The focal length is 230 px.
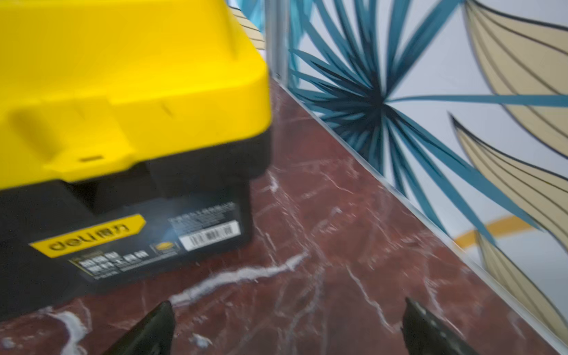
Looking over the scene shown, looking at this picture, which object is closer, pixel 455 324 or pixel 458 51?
pixel 455 324

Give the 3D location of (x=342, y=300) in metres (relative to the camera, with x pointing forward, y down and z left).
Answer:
(0.189, 0.095, -0.048)

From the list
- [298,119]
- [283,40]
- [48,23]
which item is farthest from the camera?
[283,40]

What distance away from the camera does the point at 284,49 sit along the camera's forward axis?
0.460 m

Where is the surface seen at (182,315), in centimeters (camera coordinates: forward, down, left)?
(18.0, 10.0, 7.9)

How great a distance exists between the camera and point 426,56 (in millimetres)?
236

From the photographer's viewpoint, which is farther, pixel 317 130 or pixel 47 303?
pixel 317 130

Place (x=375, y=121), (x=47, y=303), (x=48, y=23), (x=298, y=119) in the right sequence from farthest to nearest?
(x=298, y=119) → (x=375, y=121) → (x=47, y=303) → (x=48, y=23)

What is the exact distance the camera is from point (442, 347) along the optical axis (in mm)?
71

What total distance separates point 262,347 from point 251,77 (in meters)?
0.170

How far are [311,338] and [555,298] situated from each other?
234mm

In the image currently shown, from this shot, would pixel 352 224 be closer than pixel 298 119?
Yes

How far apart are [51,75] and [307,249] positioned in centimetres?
19.6

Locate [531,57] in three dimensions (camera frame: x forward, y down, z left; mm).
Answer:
(170, -84, -186)

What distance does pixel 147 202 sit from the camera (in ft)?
0.433

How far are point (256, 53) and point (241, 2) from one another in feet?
1.272

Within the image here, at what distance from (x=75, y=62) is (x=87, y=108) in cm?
1.4

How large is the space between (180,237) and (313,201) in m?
0.139

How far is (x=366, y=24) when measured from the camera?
0.286 meters

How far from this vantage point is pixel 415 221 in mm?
241

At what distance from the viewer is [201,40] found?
9.1 cm

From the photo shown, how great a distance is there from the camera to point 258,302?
7.37 inches

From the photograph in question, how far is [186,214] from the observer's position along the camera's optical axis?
15.2 cm
